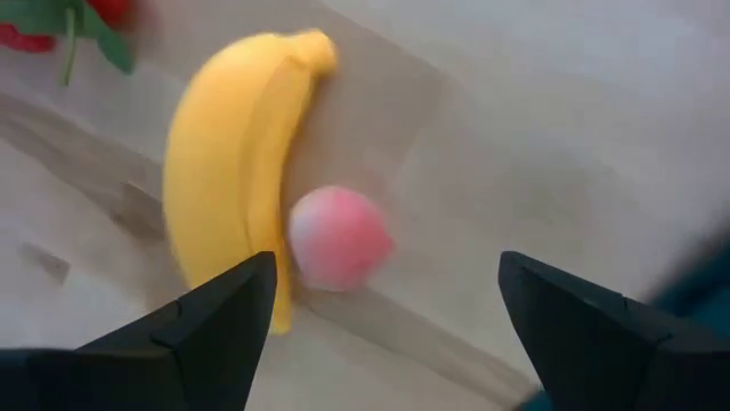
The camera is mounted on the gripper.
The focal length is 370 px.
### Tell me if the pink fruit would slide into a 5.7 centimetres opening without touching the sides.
Yes.

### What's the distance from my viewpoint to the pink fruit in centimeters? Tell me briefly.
The pink fruit lies at roughly 10.5 centimetres from the camera.

